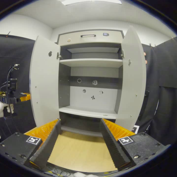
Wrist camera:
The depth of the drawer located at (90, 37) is 0.497 m.
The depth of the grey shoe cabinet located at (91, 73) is 0.867 m.
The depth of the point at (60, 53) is 0.578 m.
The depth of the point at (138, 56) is 0.234 m.
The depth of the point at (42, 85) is 0.415 m.
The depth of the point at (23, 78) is 0.807 m.
